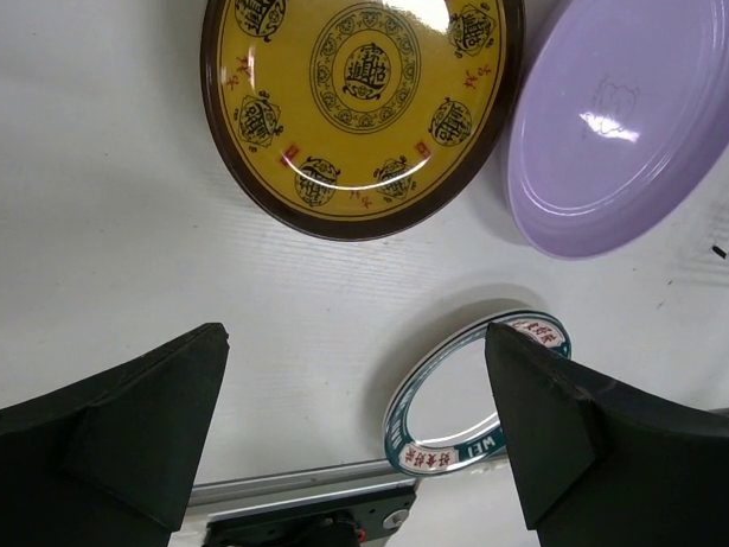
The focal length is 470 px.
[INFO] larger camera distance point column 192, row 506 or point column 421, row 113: point column 192, row 506
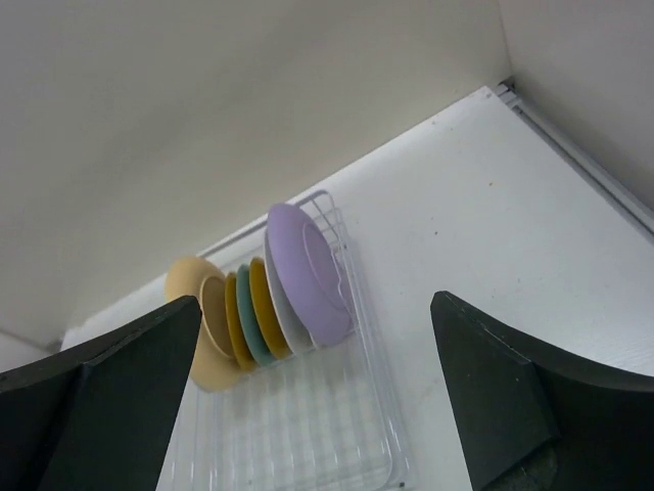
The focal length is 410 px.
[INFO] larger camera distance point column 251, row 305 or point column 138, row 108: point column 138, row 108
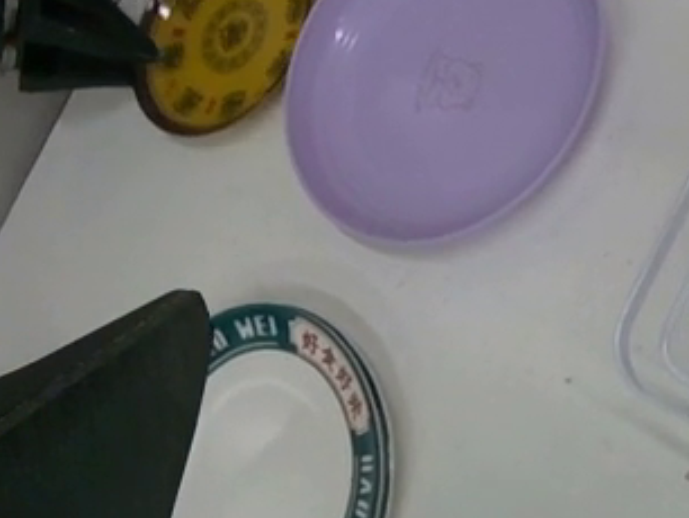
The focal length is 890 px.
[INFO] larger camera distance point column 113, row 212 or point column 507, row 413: point column 113, row 212
